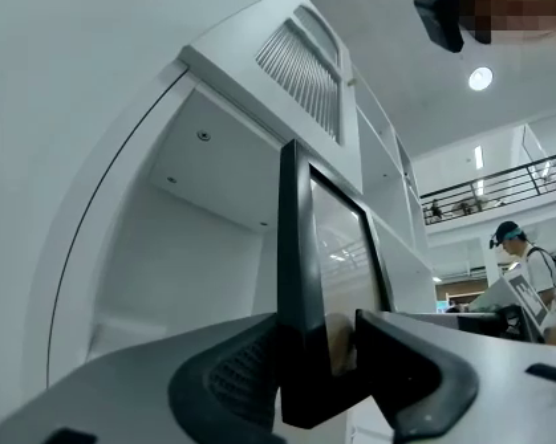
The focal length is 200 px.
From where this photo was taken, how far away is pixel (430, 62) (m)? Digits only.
1.863

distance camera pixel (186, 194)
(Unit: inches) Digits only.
13.4

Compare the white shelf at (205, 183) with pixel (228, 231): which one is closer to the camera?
white shelf at (205, 183)

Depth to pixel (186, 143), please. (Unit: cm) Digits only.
22.7

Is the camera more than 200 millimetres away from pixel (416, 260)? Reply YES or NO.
YES

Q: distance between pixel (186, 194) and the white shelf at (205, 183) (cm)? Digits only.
6.1

